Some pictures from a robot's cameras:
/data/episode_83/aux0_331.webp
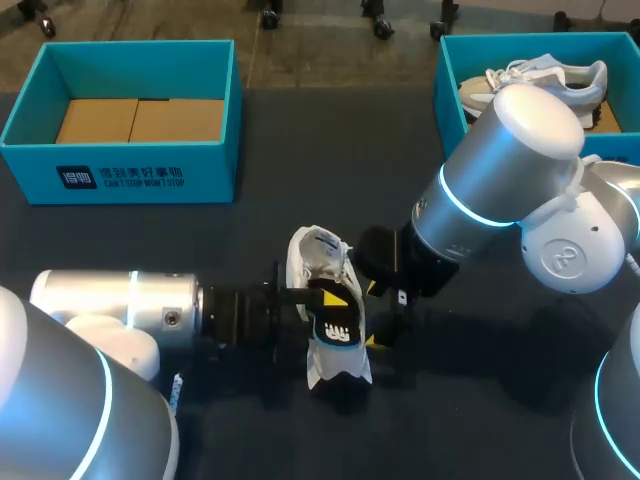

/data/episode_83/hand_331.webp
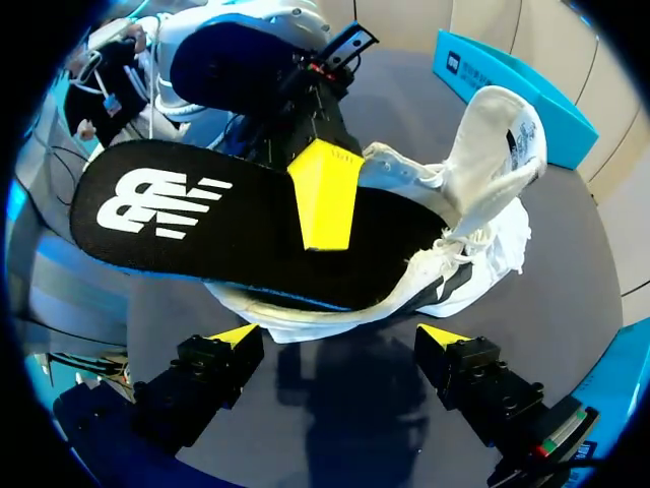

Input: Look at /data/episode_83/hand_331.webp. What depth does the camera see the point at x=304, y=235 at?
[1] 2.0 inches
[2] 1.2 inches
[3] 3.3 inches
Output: 3
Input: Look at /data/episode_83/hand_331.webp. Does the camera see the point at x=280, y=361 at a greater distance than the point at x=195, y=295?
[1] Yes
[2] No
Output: 2
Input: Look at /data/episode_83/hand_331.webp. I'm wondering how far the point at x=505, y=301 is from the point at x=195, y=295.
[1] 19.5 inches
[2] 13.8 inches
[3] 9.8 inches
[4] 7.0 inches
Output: 2
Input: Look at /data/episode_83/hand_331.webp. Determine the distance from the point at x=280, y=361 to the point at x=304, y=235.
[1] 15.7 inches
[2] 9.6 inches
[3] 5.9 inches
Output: 3
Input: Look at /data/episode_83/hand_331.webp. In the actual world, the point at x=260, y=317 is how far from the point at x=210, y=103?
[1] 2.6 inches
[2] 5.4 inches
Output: 2
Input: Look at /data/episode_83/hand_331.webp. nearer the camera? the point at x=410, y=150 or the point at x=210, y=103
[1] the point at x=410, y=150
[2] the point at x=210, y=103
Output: 2
